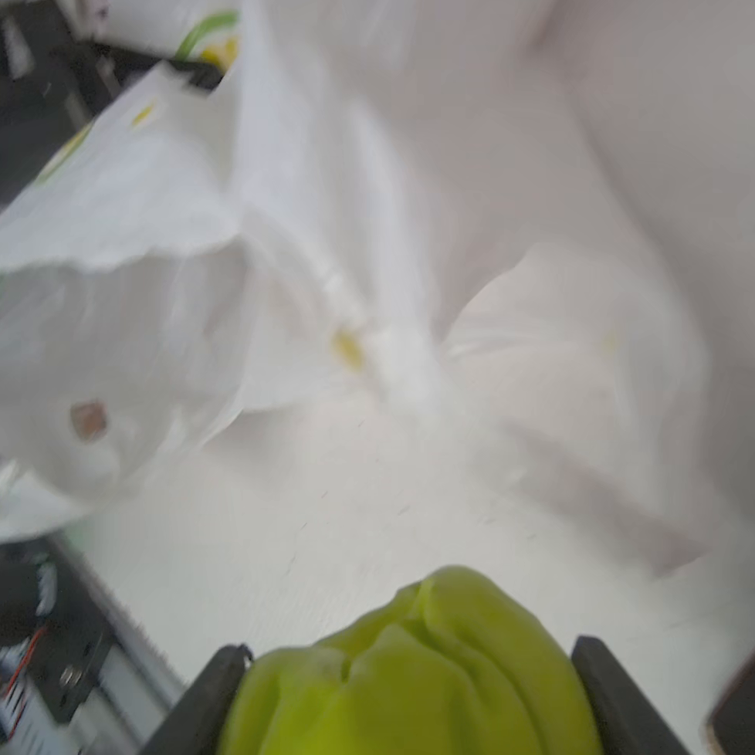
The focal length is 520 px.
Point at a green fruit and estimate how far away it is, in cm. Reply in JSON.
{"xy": [427, 718], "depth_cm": 6.6}
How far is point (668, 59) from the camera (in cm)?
26.6
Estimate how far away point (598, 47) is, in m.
0.29
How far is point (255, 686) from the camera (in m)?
0.07
